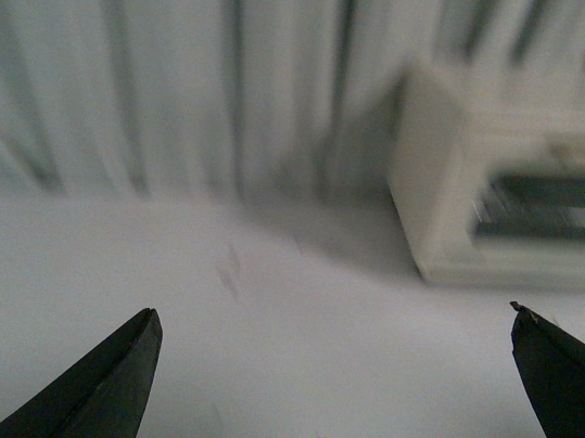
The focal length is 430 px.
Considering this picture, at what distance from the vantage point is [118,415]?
0.080 meters

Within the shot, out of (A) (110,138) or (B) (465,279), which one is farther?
(A) (110,138)

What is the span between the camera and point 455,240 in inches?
17.29

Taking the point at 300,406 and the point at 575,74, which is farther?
the point at 575,74

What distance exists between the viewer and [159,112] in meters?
0.537

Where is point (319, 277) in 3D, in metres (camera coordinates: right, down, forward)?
(0.030, 0.064, 0.480)

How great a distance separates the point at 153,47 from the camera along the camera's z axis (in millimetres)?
487

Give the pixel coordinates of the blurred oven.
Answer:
(517,193)

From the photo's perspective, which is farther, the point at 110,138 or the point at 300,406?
the point at 110,138

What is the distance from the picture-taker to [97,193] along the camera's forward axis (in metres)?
0.585

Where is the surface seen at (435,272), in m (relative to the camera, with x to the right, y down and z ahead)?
(0.154, 0.058, 0.467)

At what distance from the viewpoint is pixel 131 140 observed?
568 mm

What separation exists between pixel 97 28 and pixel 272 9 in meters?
0.197

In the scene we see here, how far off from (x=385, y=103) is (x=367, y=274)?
0.215 metres

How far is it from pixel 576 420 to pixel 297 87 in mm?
487

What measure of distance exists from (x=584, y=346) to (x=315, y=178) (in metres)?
0.529

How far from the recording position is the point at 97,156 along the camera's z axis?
1.888 ft

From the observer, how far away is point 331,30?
486 millimetres
